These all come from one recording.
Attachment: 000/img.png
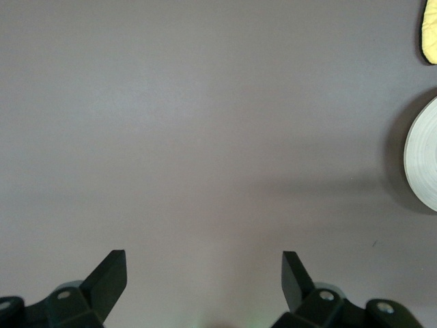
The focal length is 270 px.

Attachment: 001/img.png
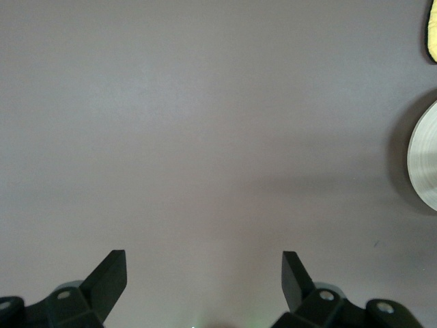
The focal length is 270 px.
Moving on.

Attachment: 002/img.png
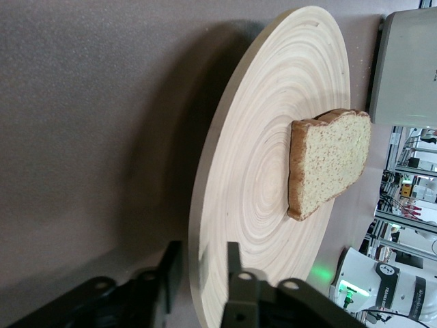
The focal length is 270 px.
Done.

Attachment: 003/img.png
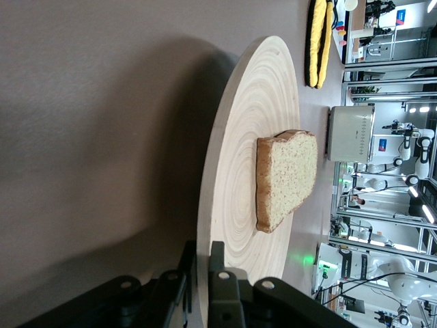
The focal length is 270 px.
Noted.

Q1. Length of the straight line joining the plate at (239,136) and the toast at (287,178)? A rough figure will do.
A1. About 0.12 meters apart.

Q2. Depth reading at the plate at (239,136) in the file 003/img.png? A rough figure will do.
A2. Estimated at 0.24 meters.

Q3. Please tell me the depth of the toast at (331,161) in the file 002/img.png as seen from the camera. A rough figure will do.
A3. It's 0.31 meters away.

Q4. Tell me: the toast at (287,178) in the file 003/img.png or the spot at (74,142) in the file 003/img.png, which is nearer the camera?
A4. The spot at (74,142) in the file 003/img.png is closer.

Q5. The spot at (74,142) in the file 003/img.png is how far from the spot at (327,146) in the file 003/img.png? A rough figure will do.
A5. Somewhere around 1.23 meters.

